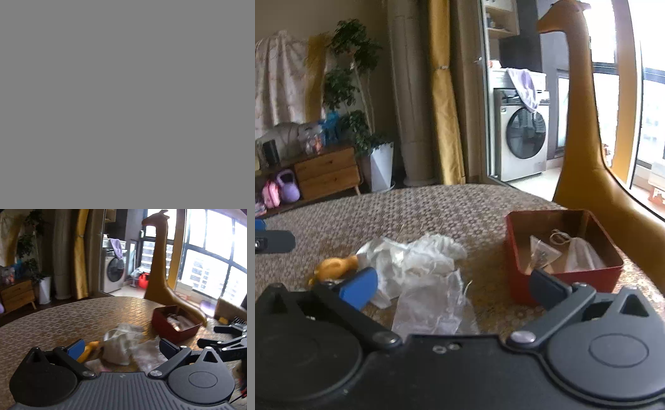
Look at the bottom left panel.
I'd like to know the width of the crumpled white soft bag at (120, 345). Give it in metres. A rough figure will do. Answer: 0.10 metres.
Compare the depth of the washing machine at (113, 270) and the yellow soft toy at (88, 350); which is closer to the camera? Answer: The yellow soft toy.
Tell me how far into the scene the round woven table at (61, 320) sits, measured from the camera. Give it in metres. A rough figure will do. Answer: 0.47 metres.
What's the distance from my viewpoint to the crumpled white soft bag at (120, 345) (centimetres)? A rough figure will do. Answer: 32 centimetres.
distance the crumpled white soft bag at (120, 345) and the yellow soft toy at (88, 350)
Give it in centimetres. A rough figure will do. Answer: 10 centimetres.
